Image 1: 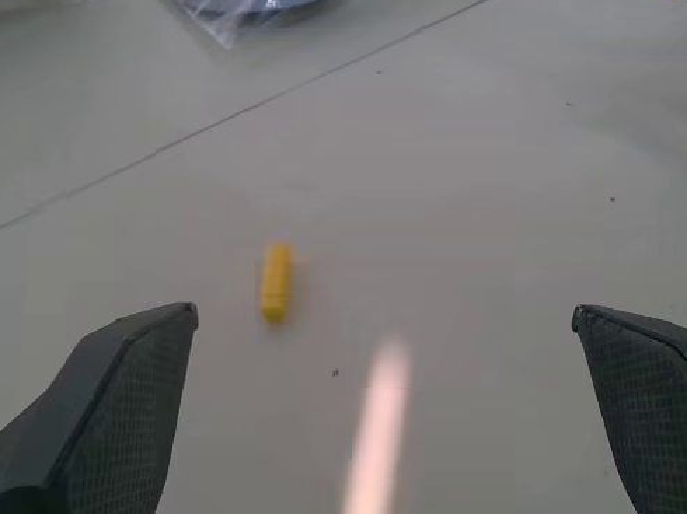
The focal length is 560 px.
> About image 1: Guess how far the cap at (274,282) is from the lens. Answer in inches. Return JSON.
{"value_in": 8.7}
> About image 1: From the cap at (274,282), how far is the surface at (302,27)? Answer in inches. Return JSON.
{"value_in": 10.1}
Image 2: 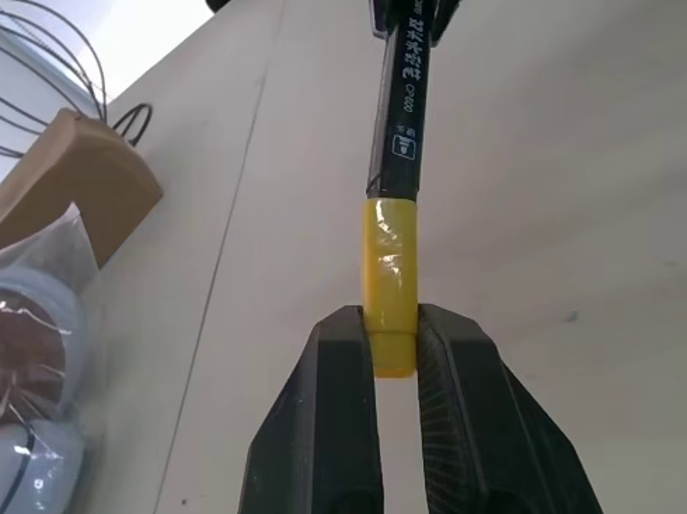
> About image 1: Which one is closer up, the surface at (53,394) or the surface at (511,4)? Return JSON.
{"value": "surface at (53,394)"}
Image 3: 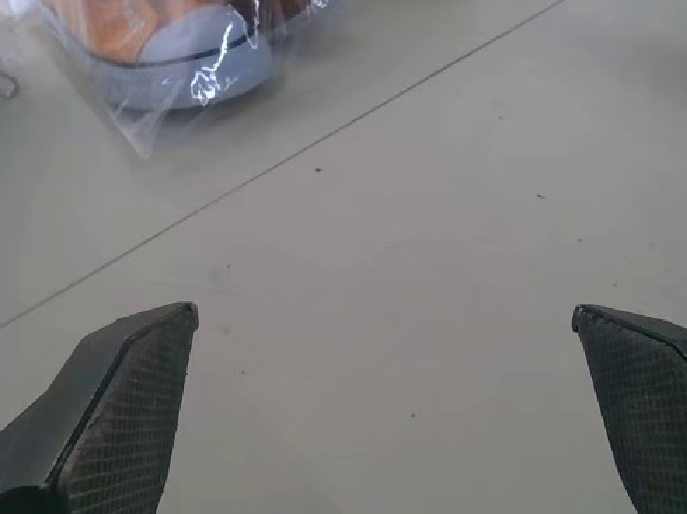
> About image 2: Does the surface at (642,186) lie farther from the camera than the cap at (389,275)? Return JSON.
{"value": true}
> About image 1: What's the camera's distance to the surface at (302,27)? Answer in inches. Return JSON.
{"value_in": 16.1}
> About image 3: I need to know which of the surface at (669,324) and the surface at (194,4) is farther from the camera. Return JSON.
{"value": "surface at (194,4)"}
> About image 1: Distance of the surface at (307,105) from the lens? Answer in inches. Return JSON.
{"value_in": 13.3}
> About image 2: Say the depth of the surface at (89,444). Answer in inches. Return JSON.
{"value_in": 12.7}
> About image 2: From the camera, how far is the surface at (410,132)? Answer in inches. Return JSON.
{"value_in": 4.5}
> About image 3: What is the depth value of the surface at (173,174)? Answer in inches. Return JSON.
{"value_in": 13.3}
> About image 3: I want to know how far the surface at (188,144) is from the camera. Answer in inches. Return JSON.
{"value_in": 14.2}
